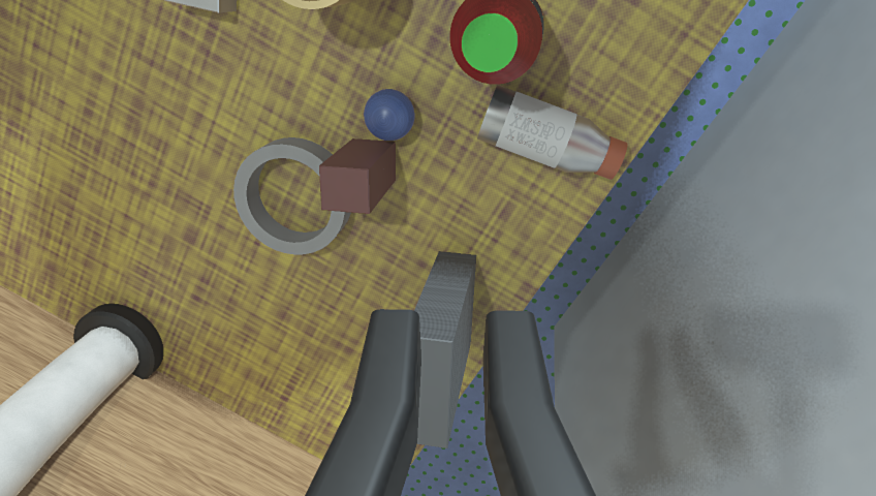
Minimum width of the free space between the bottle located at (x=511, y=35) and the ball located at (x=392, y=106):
6.1 centimeters
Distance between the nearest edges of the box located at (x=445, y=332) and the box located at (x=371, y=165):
7.3 centimeters
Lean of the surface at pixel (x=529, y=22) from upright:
29°
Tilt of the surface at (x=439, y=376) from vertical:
90°
